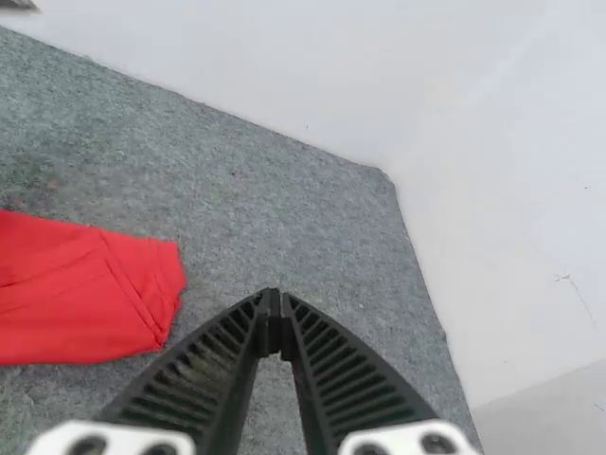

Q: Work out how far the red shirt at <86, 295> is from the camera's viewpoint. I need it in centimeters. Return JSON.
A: {"result_cm": 35.9}
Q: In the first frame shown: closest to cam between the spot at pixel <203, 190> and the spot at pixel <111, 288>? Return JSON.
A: {"result": "spot at pixel <111, 288>"}
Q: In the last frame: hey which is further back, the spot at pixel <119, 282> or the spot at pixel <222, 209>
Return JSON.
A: {"result": "spot at pixel <222, 209>"}
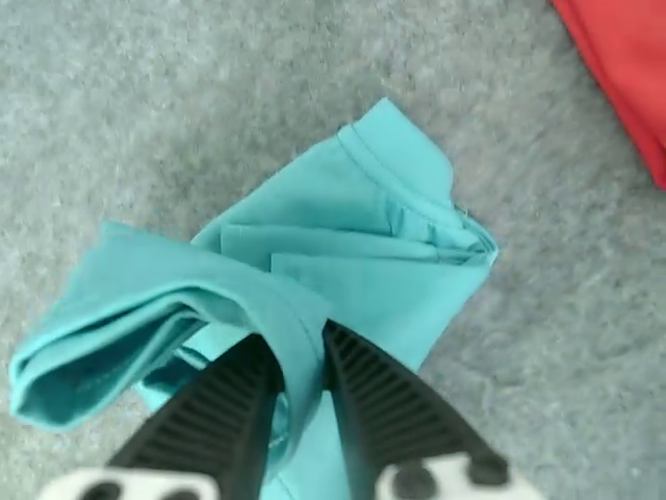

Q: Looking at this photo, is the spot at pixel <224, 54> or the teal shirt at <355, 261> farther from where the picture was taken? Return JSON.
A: {"result": "spot at pixel <224, 54>"}
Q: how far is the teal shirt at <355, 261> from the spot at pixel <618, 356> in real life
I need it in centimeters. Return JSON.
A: {"result_cm": 12.3}
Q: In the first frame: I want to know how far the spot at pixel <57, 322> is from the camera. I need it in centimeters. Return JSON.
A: {"result_cm": 33.4}
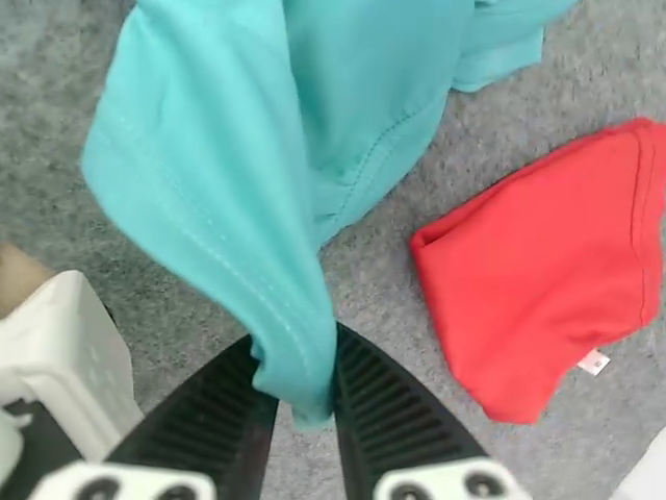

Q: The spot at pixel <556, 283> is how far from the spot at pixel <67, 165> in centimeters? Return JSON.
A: {"result_cm": 24.5}
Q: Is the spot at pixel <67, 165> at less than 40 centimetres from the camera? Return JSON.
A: {"result": true}
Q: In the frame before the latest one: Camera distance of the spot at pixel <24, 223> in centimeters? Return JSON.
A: {"result_cm": 21.7}
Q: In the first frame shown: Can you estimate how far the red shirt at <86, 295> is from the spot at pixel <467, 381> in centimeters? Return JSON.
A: {"result_cm": 51.1}
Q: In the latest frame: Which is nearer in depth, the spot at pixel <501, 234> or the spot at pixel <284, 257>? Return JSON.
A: {"result": "spot at pixel <284, 257>"}
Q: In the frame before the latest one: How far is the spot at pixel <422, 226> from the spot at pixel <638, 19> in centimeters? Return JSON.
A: {"result_cm": 11.8}
